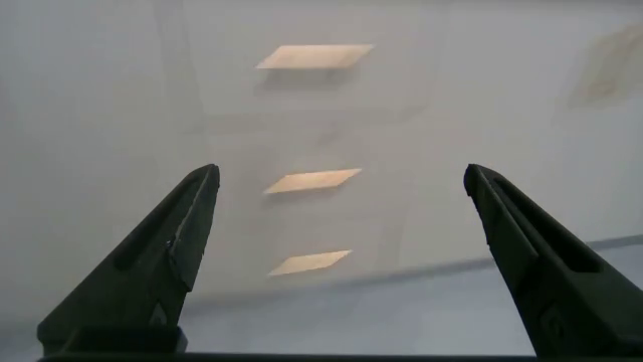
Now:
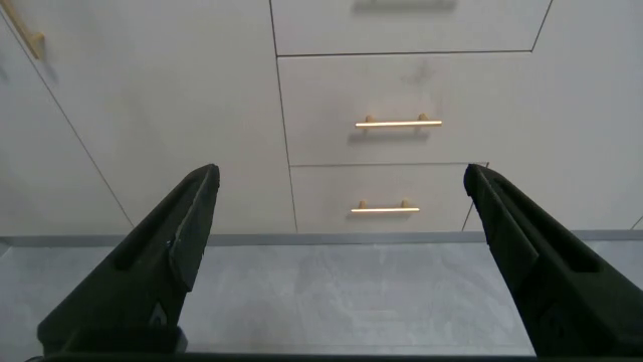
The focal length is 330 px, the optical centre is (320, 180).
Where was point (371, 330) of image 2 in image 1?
out of view
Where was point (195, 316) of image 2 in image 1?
out of view
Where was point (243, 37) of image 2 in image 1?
[157, 106]
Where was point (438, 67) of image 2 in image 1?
[343, 129]
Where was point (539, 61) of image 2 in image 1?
[422, 122]
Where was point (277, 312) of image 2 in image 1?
out of view
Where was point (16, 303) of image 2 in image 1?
out of view
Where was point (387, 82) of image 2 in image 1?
[299, 143]
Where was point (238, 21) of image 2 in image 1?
[152, 92]
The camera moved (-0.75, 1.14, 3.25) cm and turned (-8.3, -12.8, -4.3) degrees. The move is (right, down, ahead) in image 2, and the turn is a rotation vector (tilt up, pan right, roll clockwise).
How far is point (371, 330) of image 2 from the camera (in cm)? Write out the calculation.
In image 1: out of view, so can't triangulate
Estimated depth ~ 75.0 cm
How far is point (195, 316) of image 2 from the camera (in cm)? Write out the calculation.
In image 1: out of view, so can't triangulate
Estimated depth ~ 77.3 cm
